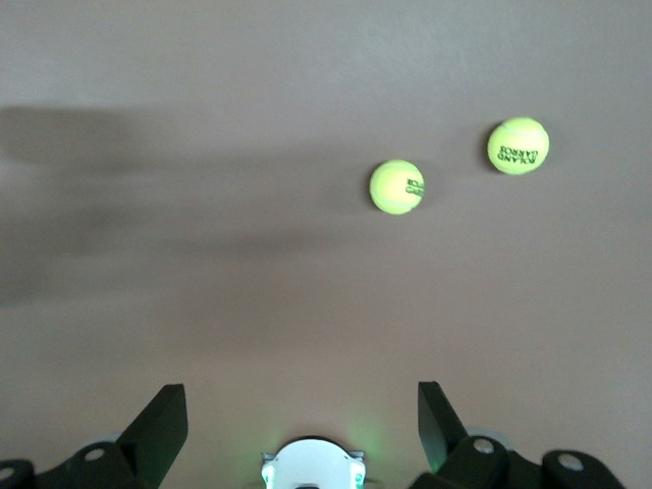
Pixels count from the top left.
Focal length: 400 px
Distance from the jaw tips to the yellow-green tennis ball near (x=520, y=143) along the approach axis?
The yellow-green tennis ball near (x=520, y=143) lies ahead of the gripper tips, along the gripper axis, by 315 millimetres.
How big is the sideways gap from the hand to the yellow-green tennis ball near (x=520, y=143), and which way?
Measured sideways from the fingers, the position of the yellow-green tennis ball near (x=520, y=143) is 240 millimetres right.
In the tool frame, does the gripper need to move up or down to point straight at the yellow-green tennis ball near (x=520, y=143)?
In the gripper's frame, the vertical direction toward the yellow-green tennis ball near (x=520, y=143) is up.
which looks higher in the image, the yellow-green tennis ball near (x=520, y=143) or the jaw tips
The yellow-green tennis ball near (x=520, y=143) is higher in the image.
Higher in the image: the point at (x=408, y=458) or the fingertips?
In the image, the fingertips appear higher than the point at (x=408, y=458).
